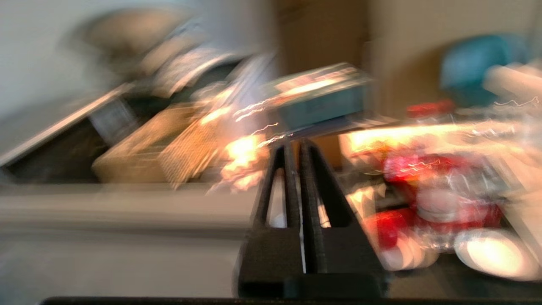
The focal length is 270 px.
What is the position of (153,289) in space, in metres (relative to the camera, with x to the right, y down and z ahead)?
(-0.154, 0.179, 0.357)

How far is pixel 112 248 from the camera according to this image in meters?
0.353

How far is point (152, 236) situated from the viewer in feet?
1.108

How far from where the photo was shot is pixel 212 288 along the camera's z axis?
0.341 metres

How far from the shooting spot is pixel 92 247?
35.6cm

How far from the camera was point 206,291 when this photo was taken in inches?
13.54

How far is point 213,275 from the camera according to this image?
0.337m

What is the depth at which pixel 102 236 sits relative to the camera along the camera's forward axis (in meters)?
0.351

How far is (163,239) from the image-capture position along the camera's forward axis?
336 millimetres

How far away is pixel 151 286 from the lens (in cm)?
35.7
